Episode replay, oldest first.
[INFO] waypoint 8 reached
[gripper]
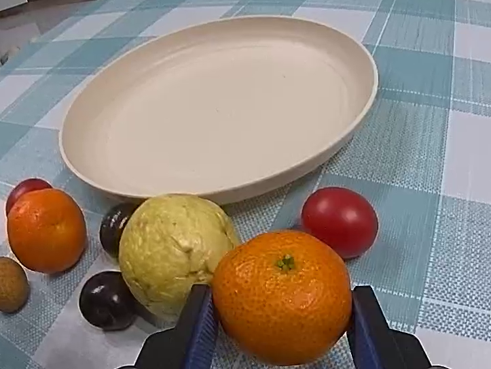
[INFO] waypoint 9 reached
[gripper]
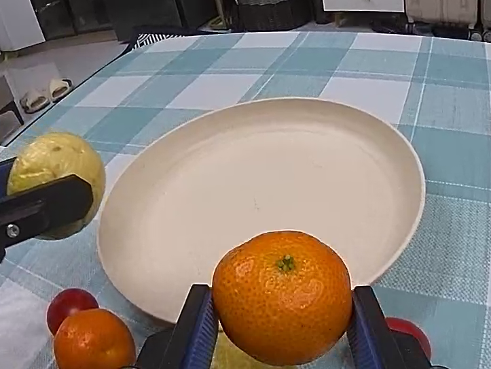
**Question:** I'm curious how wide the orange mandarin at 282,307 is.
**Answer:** 38 mm

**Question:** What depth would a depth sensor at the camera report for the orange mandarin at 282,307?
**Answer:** 103 mm

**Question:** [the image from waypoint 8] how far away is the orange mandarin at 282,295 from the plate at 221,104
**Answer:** 184 mm

